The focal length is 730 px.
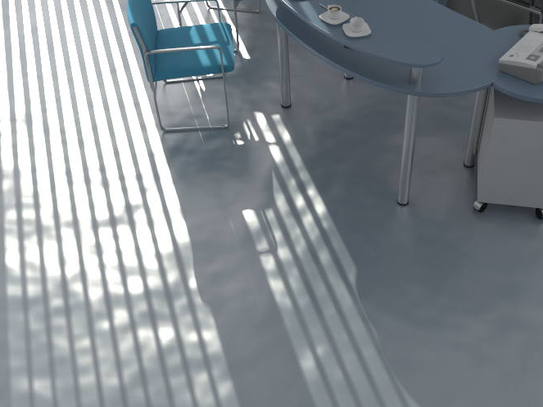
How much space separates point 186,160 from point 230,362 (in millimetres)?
1360

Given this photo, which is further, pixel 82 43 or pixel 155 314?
pixel 82 43

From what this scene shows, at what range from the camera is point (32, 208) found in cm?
386

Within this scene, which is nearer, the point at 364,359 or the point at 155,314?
the point at 364,359

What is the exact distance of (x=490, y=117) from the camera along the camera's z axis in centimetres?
343

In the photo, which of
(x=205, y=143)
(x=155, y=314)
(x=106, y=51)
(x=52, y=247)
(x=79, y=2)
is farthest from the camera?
(x=79, y=2)

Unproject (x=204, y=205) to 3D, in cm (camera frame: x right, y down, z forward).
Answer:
(-35, 1, 380)

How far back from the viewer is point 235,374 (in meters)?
3.07

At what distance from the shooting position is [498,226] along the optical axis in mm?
3583

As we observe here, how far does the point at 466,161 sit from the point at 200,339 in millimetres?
1739

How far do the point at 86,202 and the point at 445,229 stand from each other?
73.2 inches

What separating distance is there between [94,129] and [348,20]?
1737mm

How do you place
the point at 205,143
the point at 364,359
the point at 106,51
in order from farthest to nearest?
the point at 106,51 → the point at 205,143 → the point at 364,359

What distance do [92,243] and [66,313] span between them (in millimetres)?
425

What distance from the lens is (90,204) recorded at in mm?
3855

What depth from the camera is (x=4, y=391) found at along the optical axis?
308 cm

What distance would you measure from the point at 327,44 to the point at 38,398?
2.02m

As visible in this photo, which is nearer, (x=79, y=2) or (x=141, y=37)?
(x=141, y=37)

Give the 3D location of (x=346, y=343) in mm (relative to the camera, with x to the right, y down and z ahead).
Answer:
(328, 608, 3140)

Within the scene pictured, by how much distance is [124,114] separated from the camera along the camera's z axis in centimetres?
440

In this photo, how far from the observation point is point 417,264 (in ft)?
11.3

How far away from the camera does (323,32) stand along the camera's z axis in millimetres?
3286

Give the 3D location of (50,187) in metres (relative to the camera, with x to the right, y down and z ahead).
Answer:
(-1.17, -0.09, 3.97)
